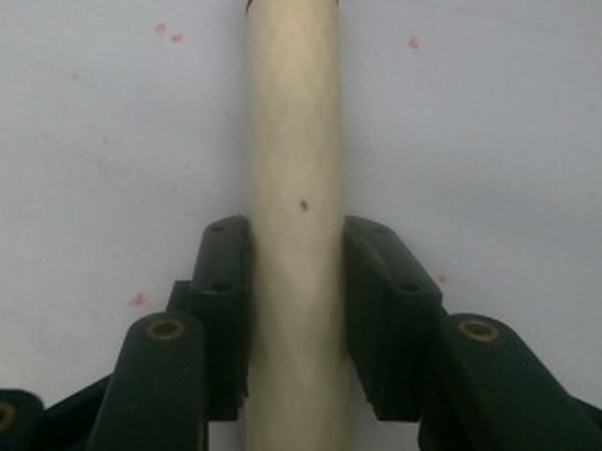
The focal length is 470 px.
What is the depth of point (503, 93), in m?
0.135
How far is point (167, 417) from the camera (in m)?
0.056
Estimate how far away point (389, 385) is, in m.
0.076
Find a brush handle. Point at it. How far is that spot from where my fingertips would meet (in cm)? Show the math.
Where the fingertips would meet: pixel (292, 279), depth ≈ 11.2 cm
Brush handle: pixel (294, 180), depth ≈ 9.3 cm
Forward = object depth - fingertip depth = 9.3 - 11.2 = -1.9 cm
Right of the fingertips ≈ -0.1 cm
Down from the fingertips ≈ -2.1 cm
Distance = sqrt(forward^2 + right^2 + down^2) = sqrt((-1.9)^2 + (-0.1)^2 + (-2.1)^2) = 2.8 cm
